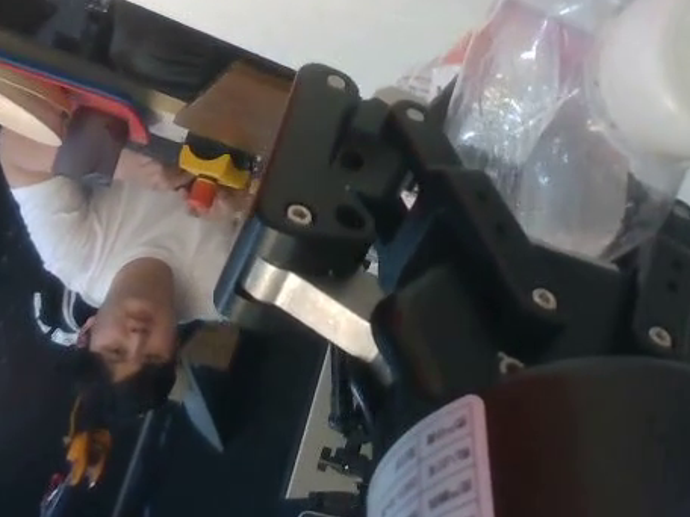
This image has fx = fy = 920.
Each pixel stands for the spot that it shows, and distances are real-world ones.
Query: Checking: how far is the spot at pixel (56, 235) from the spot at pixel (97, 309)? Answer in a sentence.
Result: The 3D distance between the spot at pixel (56, 235) and the spot at pixel (97, 309) comes to 0.25 m.
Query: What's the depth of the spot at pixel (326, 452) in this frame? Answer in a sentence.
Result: In camera coordinates, the spot at pixel (326, 452) has a depth of 1.16 m.
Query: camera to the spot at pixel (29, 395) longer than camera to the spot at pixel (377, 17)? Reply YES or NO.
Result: YES
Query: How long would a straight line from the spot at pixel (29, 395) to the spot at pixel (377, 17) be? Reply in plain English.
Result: Straight-line distance, the spot at pixel (29, 395) to the spot at pixel (377, 17): 4.41 m.
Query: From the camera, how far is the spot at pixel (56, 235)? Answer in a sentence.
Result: The z-distance from the camera to the spot at pixel (56, 235) is 1.88 m.
